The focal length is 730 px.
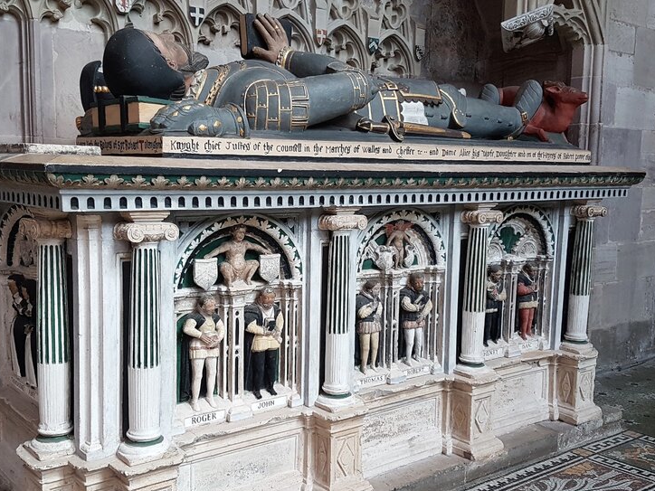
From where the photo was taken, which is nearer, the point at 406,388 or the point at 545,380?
the point at 406,388

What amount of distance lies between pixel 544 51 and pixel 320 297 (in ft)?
12.5

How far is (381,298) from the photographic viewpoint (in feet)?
12.7

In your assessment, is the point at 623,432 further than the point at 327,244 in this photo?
Yes

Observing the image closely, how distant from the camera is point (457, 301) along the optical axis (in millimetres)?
4134

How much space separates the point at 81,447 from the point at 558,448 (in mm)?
2940

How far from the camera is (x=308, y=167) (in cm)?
310

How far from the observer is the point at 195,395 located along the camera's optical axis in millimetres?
3207

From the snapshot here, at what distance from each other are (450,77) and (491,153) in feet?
8.23

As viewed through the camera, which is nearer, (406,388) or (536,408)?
(406,388)

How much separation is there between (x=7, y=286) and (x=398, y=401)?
2072 mm

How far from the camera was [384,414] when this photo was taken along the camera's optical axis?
3.89 m

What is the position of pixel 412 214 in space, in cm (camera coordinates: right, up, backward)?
(45, 16, -389)

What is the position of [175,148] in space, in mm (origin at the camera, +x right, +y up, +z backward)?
(-581, 368, -2813)

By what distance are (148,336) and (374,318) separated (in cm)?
132

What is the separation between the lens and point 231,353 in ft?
10.9

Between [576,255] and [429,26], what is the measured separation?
8.05 feet

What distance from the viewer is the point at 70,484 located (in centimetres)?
297

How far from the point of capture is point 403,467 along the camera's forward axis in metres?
3.94

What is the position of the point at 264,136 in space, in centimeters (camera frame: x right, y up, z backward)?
(-27, 47, -320)

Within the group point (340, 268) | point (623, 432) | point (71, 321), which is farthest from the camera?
point (623, 432)

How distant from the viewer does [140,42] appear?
9.64 feet

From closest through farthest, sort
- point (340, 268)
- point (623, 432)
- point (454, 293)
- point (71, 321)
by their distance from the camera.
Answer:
1. point (71, 321)
2. point (340, 268)
3. point (454, 293)
4. point (623, 432)
